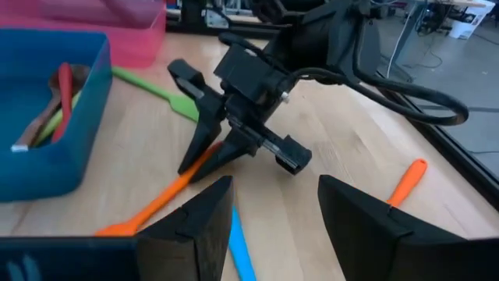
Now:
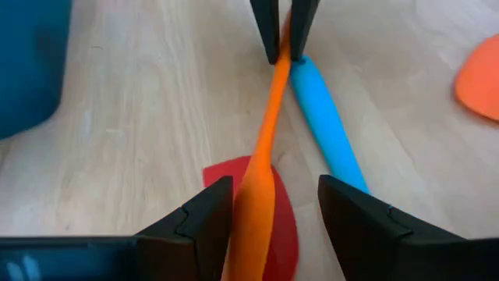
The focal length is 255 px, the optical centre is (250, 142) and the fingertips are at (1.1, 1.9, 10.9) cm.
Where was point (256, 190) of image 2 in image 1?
out of view
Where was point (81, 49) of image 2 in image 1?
[105, 143]
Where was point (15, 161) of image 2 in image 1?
[35, 217]
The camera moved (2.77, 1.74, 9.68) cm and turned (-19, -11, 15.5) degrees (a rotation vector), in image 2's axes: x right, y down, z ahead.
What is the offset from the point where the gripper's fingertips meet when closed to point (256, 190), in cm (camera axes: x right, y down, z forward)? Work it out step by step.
Match in image 1: out of view, so can't triangulate
Estimated depth ≈ 10.4 cm
Right of the camera = (x − centre x) × depth ÷ focal length = (256 − 250) × 10.4 ÷ 255 = 0.2 cm
Down from the camera = (y − centre y) × depth ÷ focal length = (190 − 142) × 10.4 ÷ 255 = 2.0 cm
From the fingertips = (right, down, depth) − fingertips = (0.2, 2.0, 10.4) − (1.1, 1.9, 10.9) = (-0.9, 0.1, -0.5) cm
Would closing now pinch that exact spot? yes
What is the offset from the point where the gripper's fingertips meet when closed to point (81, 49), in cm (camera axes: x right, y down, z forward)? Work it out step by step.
Match in image 1: (105, 143)
Lens distortion: small
Corrected for the turn = (105, 143) rotated by (19, 11, -15.5) degrees = (155, 91)
Parallax in x = 155 − 81 = 74 px
Pixels from centre = 155 − 250 = -95 px
Depth = (focal length × move right − pixels from centre × move ahead) ÷ parallax = (255 × 2.77 − (-95) × 9.68) ÷ 74 = (706.35 − (-919.6)) ÷ 74 = 1625.95 ÷ 74 = 22.0 cm
Right of the camera ≈ -14.8 cm
Down from the camera ≈ -8.2 cm
From the fingertips = (right, down, depth) − fingertips = (-14.8, -8.2, 22.0) − (1.1, 1.9, 10.9) = (-15.9, -10.1, 11.1) cm
Would closing now pinch that exact spot? no
